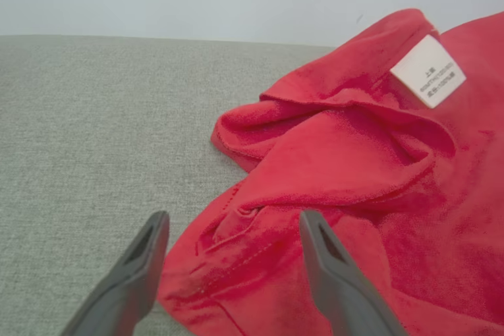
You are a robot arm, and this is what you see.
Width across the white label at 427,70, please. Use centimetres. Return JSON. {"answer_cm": 3.1}
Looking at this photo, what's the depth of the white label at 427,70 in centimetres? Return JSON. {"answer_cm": 16.7}
